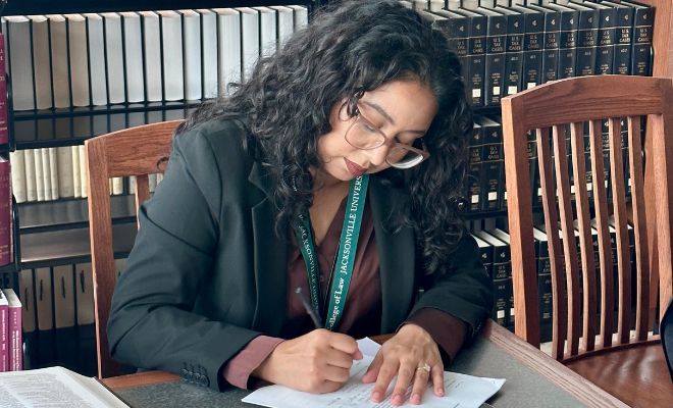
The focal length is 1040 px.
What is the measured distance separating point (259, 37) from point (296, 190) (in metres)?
1.17

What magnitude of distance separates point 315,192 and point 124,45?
3.53ft

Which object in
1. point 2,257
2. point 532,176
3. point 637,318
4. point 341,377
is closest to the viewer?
point 341,377

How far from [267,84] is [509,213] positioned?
475 mm

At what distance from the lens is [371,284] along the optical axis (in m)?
1.68

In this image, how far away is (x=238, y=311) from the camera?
61.5 inches

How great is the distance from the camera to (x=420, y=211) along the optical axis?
1.71m

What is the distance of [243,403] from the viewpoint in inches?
51.3

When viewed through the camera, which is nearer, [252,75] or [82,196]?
[252,75]

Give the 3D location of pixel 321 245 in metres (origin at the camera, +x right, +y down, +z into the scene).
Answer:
(-0.02, 0.07, 1.67)

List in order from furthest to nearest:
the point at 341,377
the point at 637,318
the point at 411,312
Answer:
the point at 637,318, the point at 411,312, the point at 341,377

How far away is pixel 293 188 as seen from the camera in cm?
157

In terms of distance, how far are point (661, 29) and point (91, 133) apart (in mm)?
1553

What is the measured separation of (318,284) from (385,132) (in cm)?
28

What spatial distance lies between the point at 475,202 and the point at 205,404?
1.72m

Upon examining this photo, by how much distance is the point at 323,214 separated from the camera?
169cm

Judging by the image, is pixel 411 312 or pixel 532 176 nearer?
pixel 411 312

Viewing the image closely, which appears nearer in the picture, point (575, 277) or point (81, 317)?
point (575, 277)

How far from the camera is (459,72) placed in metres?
1.62

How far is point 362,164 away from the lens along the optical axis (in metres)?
1.55

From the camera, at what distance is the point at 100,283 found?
158cm

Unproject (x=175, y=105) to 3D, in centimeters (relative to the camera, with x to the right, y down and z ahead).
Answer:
(-41, -25, 263)

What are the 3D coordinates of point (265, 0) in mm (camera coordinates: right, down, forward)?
(-183, -526, 2682)
